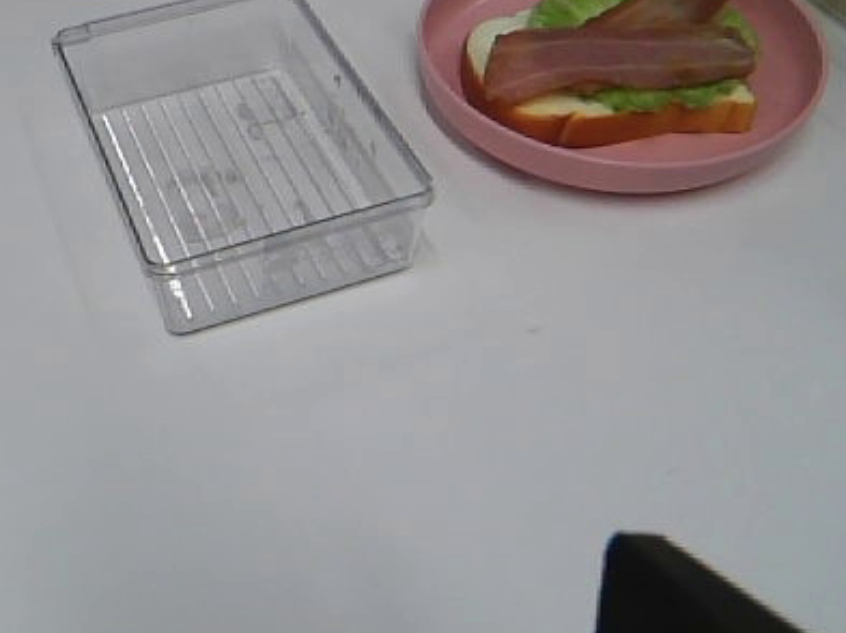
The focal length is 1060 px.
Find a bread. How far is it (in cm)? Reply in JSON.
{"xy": [569, 121], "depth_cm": 53.2}
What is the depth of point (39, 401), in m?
0.454
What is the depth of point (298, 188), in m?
0.538
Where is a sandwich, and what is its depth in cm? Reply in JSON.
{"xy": [616, 59], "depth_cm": 54.2}
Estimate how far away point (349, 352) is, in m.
0.467
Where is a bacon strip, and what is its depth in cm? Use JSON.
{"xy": [530, 63], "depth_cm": 54.1}
